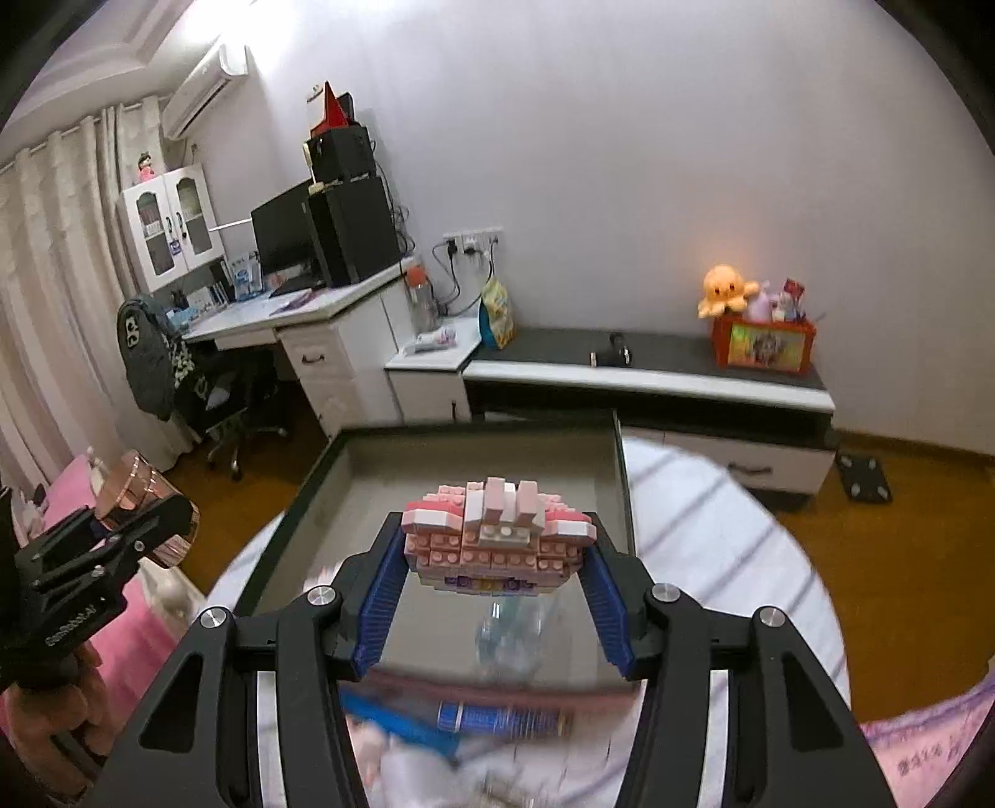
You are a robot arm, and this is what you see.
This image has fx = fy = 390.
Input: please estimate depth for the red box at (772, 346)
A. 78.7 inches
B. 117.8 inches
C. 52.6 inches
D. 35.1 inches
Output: D.
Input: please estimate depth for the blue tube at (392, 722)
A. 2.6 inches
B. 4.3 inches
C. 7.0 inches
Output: C.
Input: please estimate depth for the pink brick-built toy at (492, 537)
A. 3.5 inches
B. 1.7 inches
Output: A.
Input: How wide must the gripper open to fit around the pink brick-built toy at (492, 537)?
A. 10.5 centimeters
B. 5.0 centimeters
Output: B.
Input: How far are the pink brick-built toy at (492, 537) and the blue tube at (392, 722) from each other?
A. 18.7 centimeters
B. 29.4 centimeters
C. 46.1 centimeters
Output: A.
